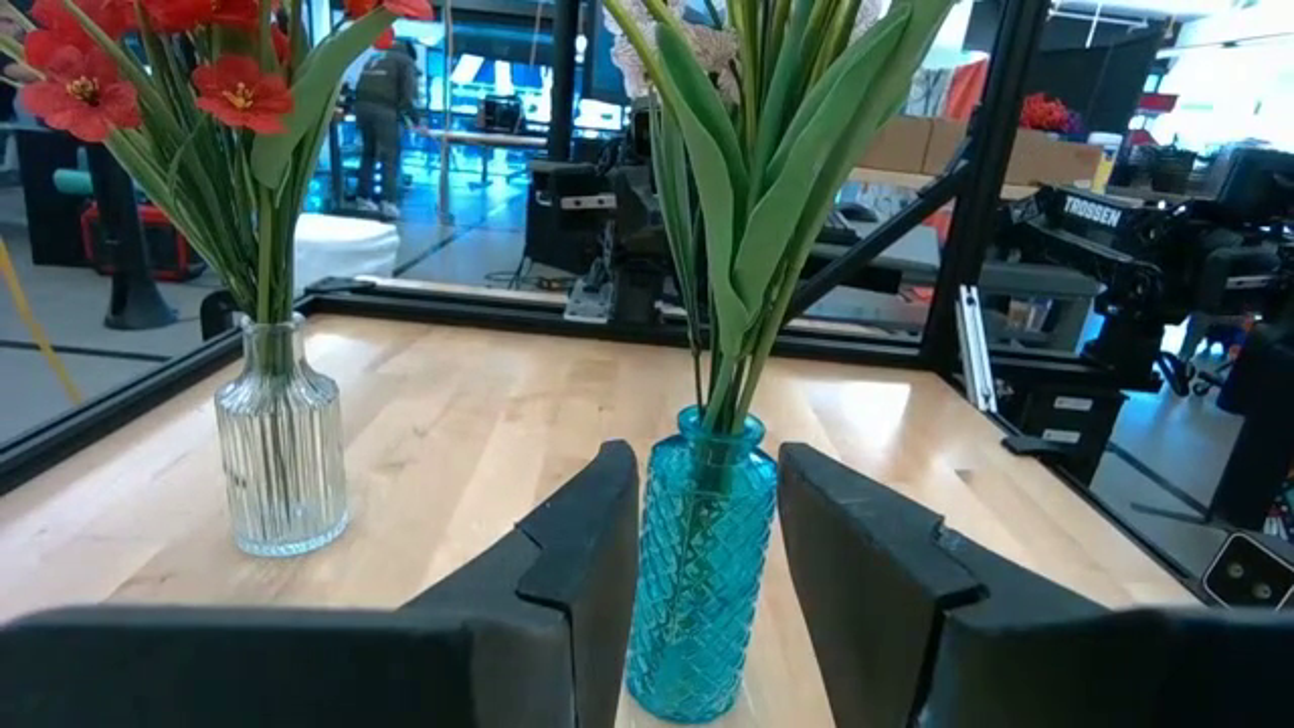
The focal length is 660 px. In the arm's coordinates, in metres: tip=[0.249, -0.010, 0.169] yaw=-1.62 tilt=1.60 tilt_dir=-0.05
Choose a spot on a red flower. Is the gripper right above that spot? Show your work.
Red flower: pixel (245, 98)
Spot straight below the gripper: below the picture
Offset right in the picture ≈ -0.176 m
Offset up in the picture ≈ 0.173 m
Picture right, in the arm's axes = (cos(yaw), sin(yaw)) = (cos(-1.62), sin(-1.62)) = (-0.049, -0.999)
Picture up, in the arm's axes = (-sin(yaw), cos(yaw)) = (0.999, -0.049)
Move = offset right * picture right + offset up * picture up = -0.176 * (-0.049, -0.999) + 0.173 * (0.999, -0.049) = (0.181, 0.167) m
Goal = tip + move = (0.249, -0.010) + (0.181, 0.167) = (0.430, 0.157) m
Length of the move = sqrt(0.181^2 + 0.167^2) = 0.246 m
Lined up (within 0.02 m)? 0.246 >= 0.02, so no
